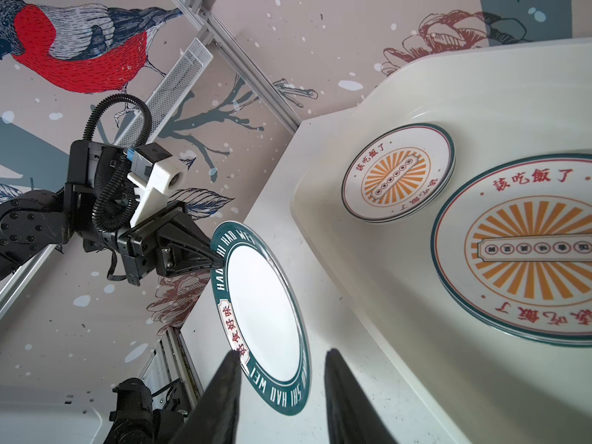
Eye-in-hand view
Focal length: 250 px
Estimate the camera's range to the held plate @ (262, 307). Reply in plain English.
Its depth is about 26.0 centimeters.
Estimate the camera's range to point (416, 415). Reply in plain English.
Its depth is about 27.1 centimeters.
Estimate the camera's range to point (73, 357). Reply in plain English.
Its depth is about 60.8 centimeters.
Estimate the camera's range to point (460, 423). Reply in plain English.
Its depth is about 18.6 centimeters.
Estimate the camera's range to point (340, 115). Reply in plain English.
Its depth is about 67.4 centimeters.
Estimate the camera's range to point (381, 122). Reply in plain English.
Its depth is about 48.0 centimeters.
